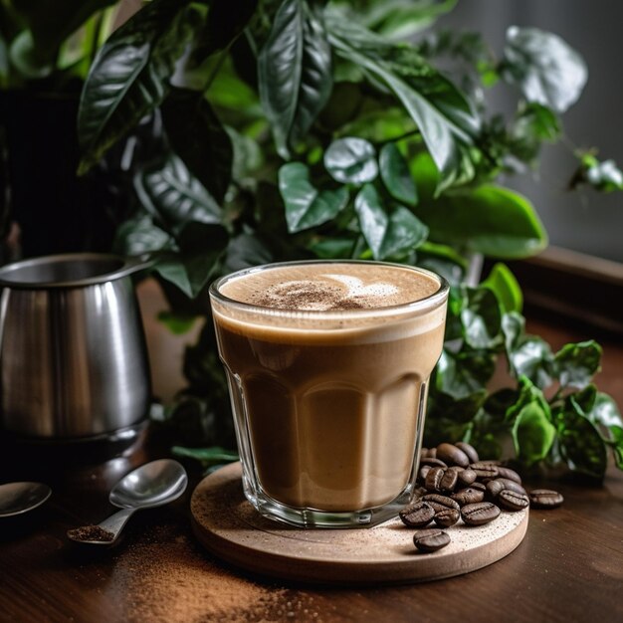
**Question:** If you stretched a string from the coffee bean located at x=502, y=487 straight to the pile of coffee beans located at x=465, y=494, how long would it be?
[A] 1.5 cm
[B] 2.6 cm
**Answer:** [A] 1.5 cm

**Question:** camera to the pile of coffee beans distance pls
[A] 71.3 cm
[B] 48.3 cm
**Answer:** [B] 48.3 cm

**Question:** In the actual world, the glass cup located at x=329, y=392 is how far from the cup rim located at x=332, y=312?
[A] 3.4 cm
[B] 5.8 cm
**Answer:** [A] 3.4 cm

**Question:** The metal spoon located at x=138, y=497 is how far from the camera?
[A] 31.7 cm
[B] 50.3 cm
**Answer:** [B] 50.3 cm

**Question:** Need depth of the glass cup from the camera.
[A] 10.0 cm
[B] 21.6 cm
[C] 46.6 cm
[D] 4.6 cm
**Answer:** [C] 46.6 cm

